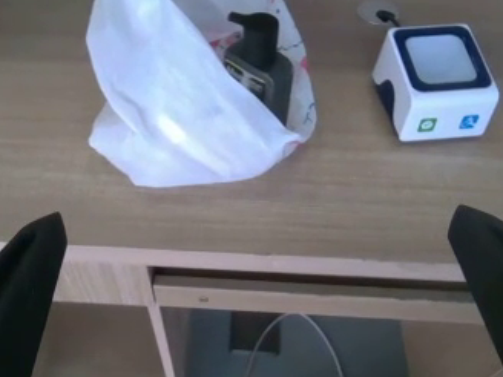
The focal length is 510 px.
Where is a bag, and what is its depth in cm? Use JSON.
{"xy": [186, 131], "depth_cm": 45.2}
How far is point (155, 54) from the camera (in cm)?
43.9
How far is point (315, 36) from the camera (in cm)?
62.9
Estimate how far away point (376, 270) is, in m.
0.45
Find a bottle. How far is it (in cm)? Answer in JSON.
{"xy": [258, 65], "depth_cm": 44.2}
